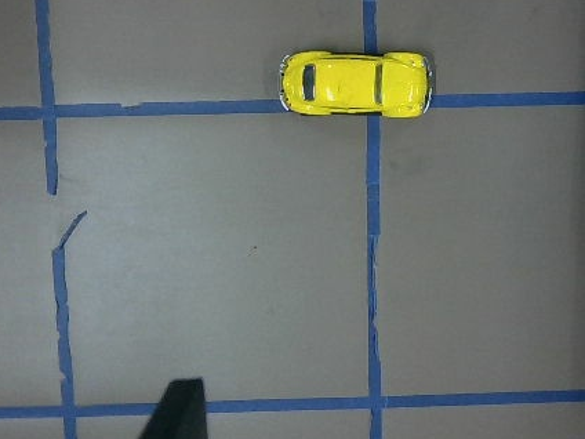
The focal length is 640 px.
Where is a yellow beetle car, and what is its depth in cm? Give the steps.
Pixel: (320, 82)
Edge pixels: (280, 82), (430, 85)
Size in the image = √((430 - 280)² + (85 - 82)²) = 150 px
Actual size ≈ 11.1 cm
Depth = focal length · actual size / size in the image = 640 · 11.1 / 150 = 47.4 cm
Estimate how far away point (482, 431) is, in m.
0.525
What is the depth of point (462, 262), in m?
0.508
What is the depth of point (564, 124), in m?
0.497
